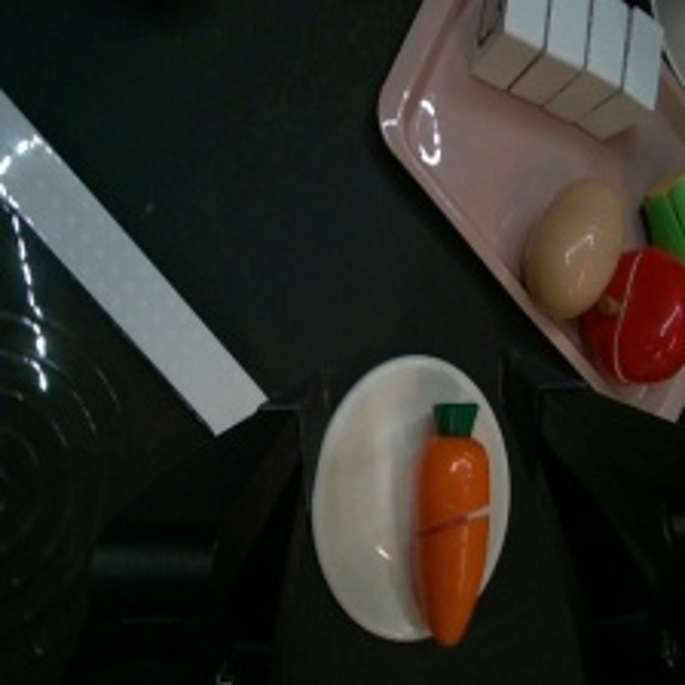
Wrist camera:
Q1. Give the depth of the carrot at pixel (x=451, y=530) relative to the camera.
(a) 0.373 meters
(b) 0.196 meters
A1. b

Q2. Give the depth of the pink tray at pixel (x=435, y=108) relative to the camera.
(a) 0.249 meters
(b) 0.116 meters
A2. a

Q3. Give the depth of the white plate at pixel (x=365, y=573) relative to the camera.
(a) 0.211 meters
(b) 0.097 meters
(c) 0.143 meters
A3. a

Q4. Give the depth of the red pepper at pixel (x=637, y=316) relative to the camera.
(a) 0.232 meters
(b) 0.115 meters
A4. a

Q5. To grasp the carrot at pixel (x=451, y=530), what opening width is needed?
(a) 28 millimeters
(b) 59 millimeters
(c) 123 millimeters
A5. a

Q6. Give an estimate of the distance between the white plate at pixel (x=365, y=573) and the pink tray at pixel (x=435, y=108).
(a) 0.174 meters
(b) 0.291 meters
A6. a

